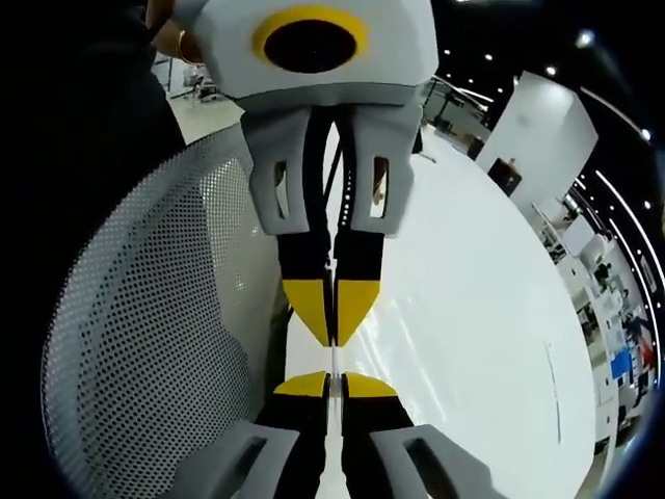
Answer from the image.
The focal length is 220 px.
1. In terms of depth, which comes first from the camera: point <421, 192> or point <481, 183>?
point <421, 192>
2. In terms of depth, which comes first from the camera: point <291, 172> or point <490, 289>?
point <291, 172>
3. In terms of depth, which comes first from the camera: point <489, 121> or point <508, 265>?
point <508, 265>
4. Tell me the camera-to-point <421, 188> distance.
roughly 53.7 centimetres
